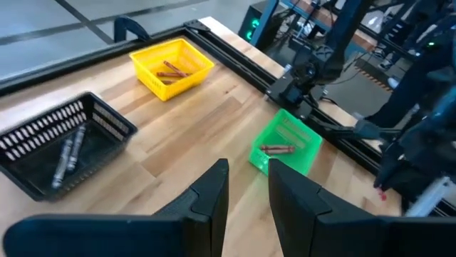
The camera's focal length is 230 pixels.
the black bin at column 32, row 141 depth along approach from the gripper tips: 8.1 inches
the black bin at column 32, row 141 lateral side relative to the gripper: Left
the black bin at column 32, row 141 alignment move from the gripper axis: Left by 11.6 inches / down by 2.8 inches
